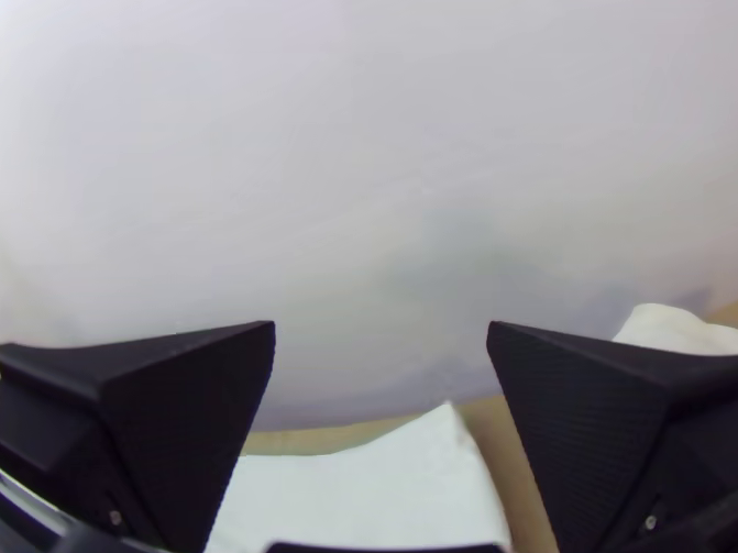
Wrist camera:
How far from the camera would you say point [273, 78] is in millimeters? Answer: 308
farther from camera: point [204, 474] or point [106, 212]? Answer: point [106, 212]
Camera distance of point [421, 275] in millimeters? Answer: 416
